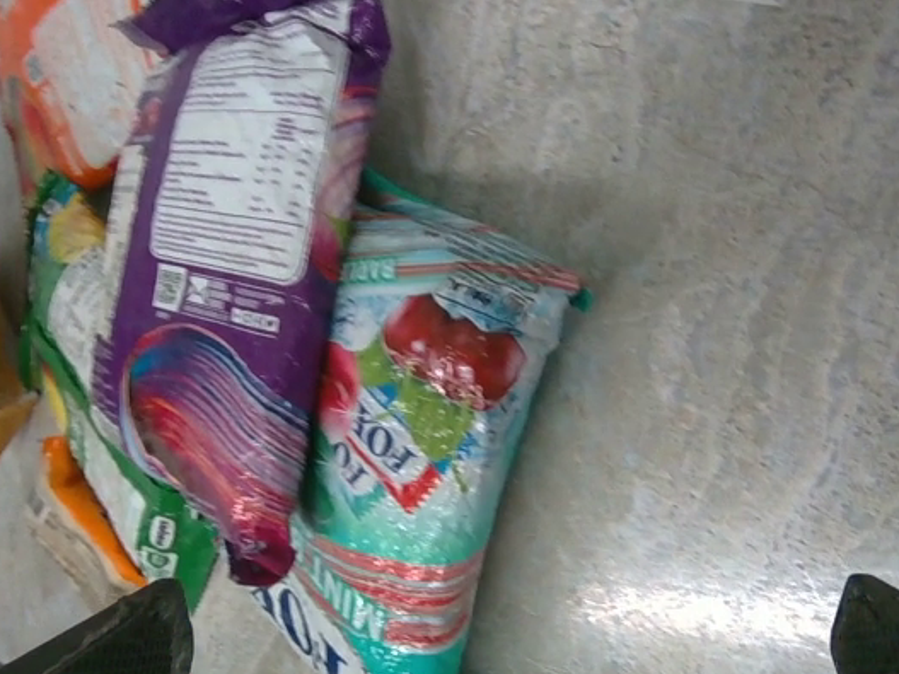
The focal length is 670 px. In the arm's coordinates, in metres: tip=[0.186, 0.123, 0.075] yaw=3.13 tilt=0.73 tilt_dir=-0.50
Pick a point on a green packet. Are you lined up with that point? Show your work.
Green packet: pixel (169, 540)
Spot straight below the gripper: (702, 494)
Offset right in the image ≈ -0.229 m
Offset up in the image ≈ -0.063 m
Image right, in the arm's axes = (cos(yaw), sin(yaw)) = (cos(3.13), sin(3.13)) = (-1.000, 0.012)
Image up, in the arm's axes = (-sin(yaw), cos(yaw)) = (-0.012, -1.000)
Move = offset right × image right + offset up × image up = -0.229 × (-1.000, 0.012) + (-0.063) × (-0.012, -1.000) = (0.230, 0.060) m
Target = tip + move = (0.186, 0.123) + (0.230, 0.060) = (0.416, 0.183) m
Length of the move = √(0.230² + 0.060²) = 0.238 m
Lined up (within 0.02 m)? 0.238 ≥ 0.02, so no
